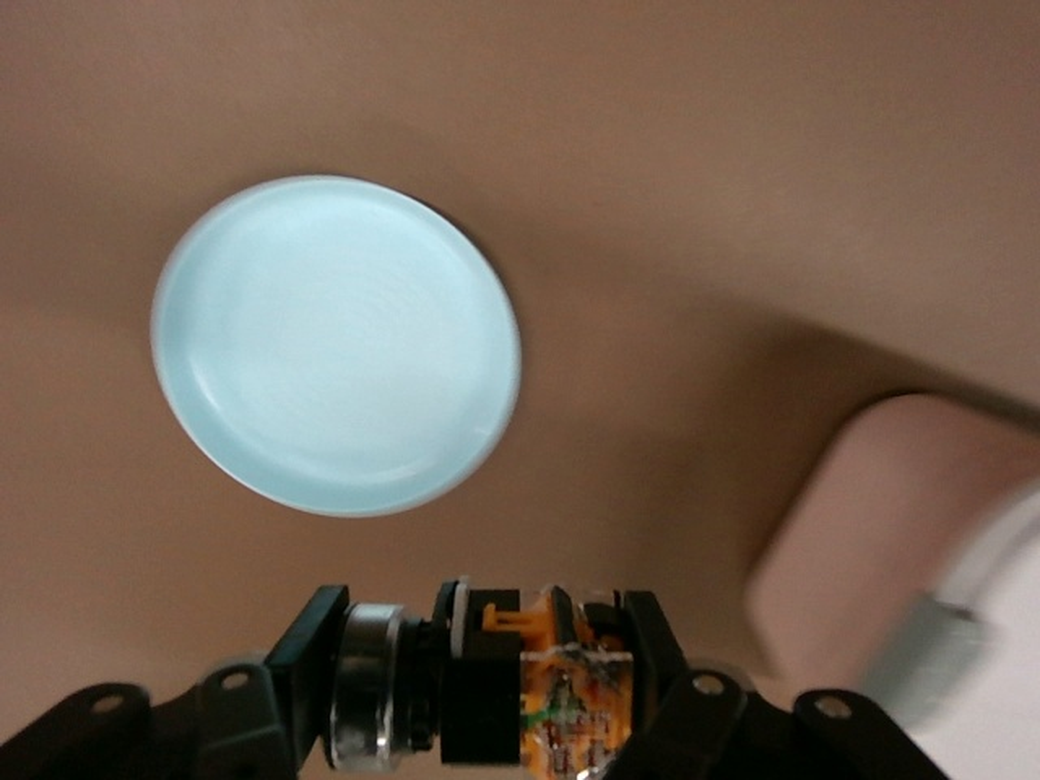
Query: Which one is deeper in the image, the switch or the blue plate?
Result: The farther one is the blue plate.
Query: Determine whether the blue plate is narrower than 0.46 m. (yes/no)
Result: yes
